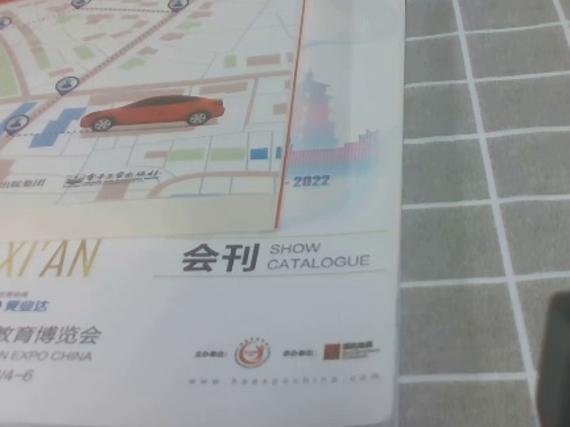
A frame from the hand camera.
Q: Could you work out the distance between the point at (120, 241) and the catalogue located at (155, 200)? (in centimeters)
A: 2.0 centimeters.
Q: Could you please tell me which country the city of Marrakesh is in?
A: Marrakesh is in Morocco.
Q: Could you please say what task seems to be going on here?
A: The task may involve handling or stacking printed publications, as one lies on top of another, though no action is clearly visible.
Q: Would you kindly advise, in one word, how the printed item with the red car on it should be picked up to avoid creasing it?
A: Gently
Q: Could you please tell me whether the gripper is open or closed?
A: I can't tell, because only a blurry dark shape at the right edge might be part of the gripper.
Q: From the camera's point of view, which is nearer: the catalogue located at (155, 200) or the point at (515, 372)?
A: The point at (515, 372).
